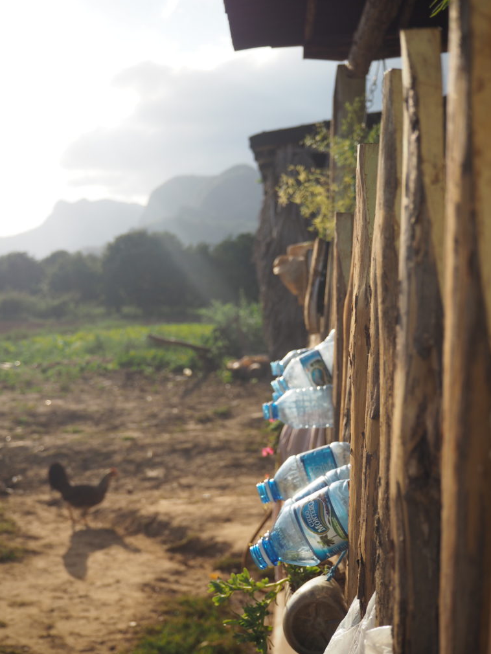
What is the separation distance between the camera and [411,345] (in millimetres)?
1108

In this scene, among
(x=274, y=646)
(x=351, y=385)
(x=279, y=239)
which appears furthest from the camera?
(x=279, y=239)

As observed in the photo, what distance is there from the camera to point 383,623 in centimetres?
136

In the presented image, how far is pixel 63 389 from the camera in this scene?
13.2m

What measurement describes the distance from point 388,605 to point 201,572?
3887mm

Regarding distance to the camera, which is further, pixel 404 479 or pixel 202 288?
pixel 202 288

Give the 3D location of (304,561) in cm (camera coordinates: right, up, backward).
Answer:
(22, -88, -211)

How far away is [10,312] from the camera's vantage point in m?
38.2

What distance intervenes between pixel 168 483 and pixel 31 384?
802 cm

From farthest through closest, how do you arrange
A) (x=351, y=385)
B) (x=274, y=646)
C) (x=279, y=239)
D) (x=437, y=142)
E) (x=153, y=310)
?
(x=153, y=310) > (x=279, y=239) > (x=274, y=646) > (x=351, y=385) > (x=437, y=142)

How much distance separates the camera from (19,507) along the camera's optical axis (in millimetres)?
6545

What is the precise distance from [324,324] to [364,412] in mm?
1811

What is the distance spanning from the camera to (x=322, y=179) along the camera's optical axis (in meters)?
4.46

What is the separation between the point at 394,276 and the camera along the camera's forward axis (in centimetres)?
135

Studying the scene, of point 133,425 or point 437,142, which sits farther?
point 133,425

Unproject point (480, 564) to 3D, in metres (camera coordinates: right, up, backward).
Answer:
(0.39, -0.39, -0.93)

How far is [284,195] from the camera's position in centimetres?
467

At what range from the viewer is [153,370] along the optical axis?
14.8m

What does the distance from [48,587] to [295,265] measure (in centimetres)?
338

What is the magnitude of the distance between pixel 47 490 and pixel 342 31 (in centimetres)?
619

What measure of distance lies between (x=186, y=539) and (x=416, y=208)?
4890 mm

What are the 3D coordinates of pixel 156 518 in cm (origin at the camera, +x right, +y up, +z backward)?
(-94, -203, -594)

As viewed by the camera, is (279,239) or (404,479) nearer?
(404,479)
